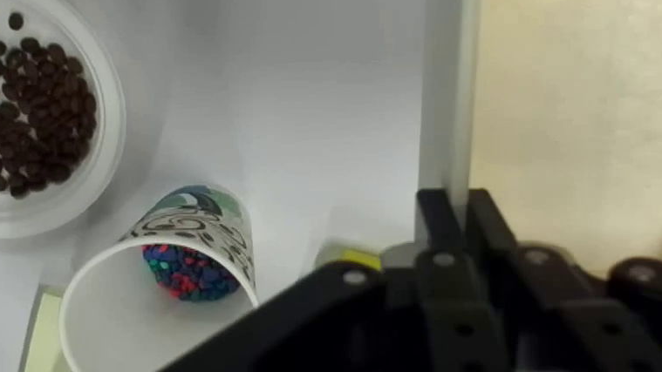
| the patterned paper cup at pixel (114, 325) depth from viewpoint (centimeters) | 31.6 |
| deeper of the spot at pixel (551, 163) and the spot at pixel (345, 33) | spot at pixel (345, 33) |
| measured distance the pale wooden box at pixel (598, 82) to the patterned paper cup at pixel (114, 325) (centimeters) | 24.3 |
